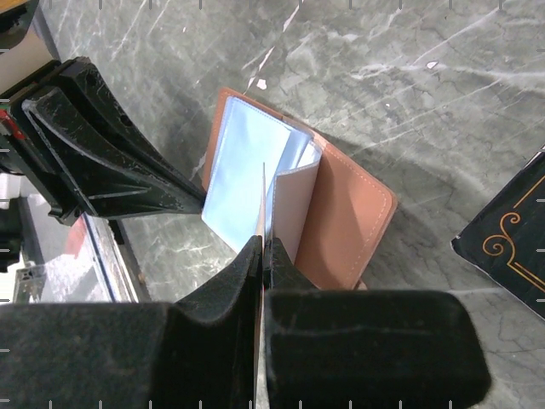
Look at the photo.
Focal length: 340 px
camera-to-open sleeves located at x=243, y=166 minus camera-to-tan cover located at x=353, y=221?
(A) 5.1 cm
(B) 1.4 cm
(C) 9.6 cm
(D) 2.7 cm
(A) 5.1 cm
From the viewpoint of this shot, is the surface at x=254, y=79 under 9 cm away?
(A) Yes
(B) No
(B) No
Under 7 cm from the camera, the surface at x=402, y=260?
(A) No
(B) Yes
(A) No
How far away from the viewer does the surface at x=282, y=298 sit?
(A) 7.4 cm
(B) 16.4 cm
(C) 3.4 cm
(C) 3.4 cm
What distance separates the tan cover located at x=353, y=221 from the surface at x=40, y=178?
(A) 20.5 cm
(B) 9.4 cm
(A) 20.5 cm
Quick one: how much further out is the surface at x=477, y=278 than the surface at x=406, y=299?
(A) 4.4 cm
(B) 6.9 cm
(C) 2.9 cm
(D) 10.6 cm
(D) 10.6 cm
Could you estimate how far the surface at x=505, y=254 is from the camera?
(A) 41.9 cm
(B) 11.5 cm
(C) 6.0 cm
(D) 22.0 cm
(B) 11.5 cm
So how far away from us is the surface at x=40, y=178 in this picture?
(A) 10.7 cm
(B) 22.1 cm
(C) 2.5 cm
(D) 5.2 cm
(B) 22.1 cm
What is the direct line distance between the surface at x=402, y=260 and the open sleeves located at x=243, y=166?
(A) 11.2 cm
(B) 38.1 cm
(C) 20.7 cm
(A) 11.2 cm
